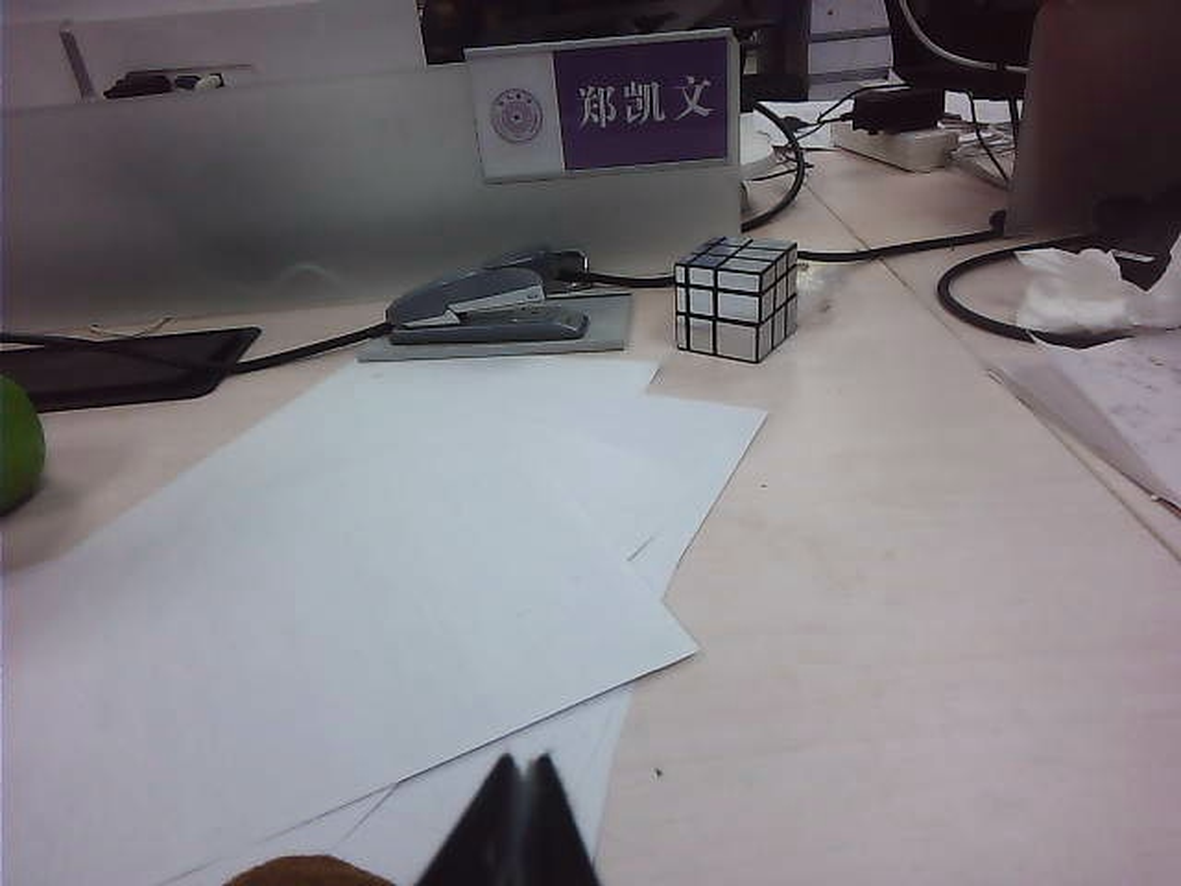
**Judging by the image, how wide do you think the silver cube is, in mm? A rough figure will do.**
Around 76 millimetres, I'd say.

**What's the depth to the stapler, in mm? A rough figure will do.**
Looks like 563 millimetres.

**distance from camera to the silver cube, in mm? A rough figure will do.**
497 millimetres, roughly.

**How far is the silver cube located at (735, 294) from the stapler located at (491, 305), in mm? A rough figure will do.**
167 millimetres

